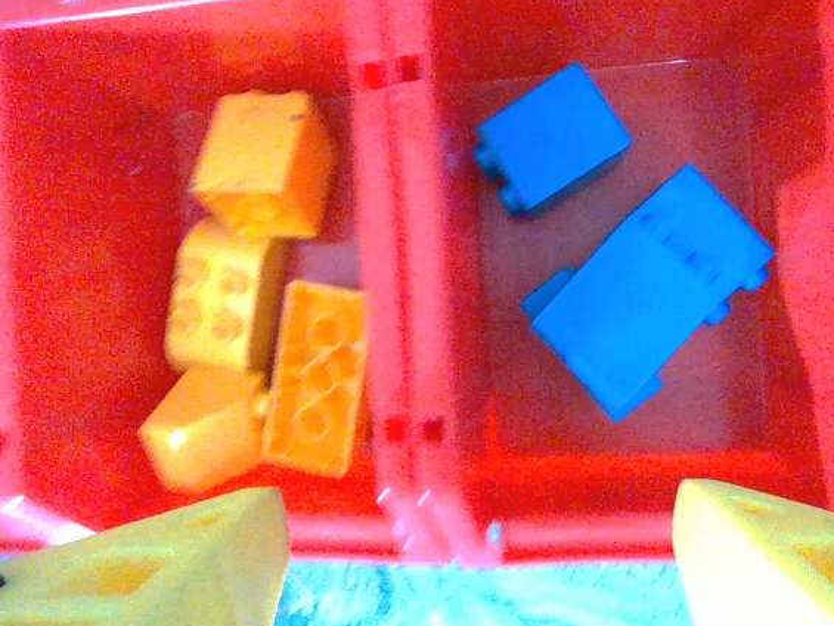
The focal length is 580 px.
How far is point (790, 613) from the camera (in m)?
0.06
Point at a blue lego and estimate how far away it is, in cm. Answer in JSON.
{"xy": [614, 316], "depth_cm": 14.8}
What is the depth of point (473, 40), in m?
0.18
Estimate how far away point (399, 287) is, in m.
0.14
